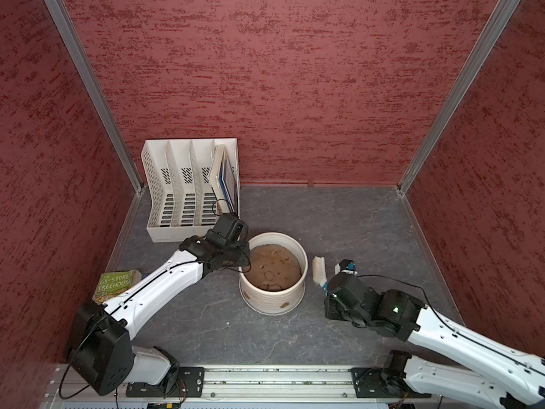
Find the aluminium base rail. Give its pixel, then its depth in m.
(222, 384), 0.766 m
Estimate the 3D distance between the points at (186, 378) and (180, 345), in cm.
9.3
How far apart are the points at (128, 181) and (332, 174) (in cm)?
89.3
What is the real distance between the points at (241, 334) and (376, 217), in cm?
69.9
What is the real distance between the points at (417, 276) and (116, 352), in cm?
94.7
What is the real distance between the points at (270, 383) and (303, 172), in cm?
80.7
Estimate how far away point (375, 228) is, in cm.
110.0
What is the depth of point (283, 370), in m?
0.787
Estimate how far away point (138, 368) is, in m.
0.536
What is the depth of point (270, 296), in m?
0.741
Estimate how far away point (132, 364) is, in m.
0.461
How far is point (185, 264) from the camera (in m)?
0.538
